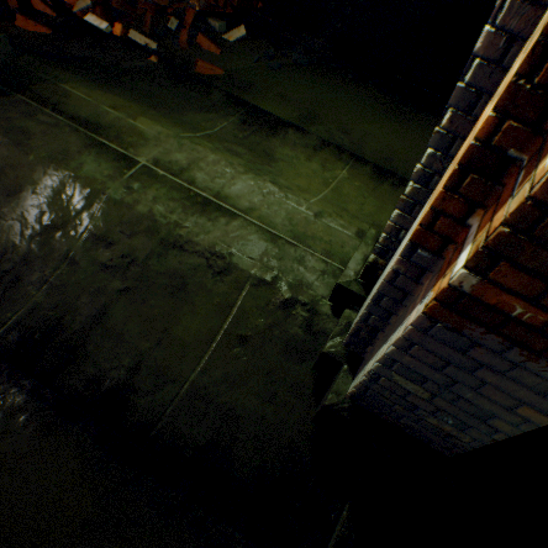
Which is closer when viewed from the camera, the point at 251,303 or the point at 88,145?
the point at 251,303

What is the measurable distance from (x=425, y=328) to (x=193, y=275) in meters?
1.79

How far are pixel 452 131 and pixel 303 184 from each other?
205cm

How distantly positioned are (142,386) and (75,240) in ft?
4.00

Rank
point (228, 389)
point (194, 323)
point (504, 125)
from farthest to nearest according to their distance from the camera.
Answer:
1. point (194, 323)
2. point (228, 389)
3. point (504, 125)

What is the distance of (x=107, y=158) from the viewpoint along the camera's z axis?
320 centimetres

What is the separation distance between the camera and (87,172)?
3.09 meters

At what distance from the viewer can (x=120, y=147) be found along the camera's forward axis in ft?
10.8

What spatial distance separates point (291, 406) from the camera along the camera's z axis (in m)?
2.52

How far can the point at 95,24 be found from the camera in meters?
5.01

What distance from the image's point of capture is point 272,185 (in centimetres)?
325

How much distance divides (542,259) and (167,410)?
87.3 inches

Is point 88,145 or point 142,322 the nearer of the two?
point 142,322

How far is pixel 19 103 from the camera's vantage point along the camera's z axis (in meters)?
3.43

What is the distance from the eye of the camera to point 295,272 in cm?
280

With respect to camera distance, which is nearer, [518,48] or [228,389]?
[518,48]

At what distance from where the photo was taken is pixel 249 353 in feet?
8.68

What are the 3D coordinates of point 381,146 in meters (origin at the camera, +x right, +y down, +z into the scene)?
(1.20, -1.39, 4.49)

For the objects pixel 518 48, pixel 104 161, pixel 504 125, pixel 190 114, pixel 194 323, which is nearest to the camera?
pixel 504 125

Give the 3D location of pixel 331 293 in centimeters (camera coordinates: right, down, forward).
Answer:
(40, 14, 273)

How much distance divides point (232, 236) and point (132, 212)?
0.74 metres

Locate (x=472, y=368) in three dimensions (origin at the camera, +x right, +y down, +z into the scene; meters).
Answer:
(0.75, 0.36, 1.45)

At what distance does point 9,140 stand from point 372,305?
119 inches
